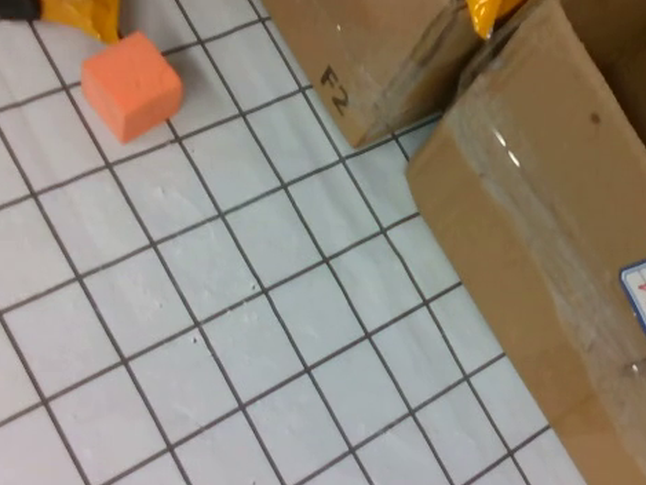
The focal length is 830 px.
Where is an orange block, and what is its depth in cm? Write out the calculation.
Position in the image: (132, 87)
Opposite edges: (104, 50), (160, 124)
Size in the image = √((160 − 104)² + (124 − 50)²) = 93 px
Physical size ≈ 4.5 cm
Distance from the camera = focal length × physical size / size in the image = 830 × 4.5 / 93 = 40.2 cm
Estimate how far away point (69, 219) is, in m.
0.418
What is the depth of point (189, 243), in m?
0.435
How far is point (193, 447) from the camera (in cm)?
40.7
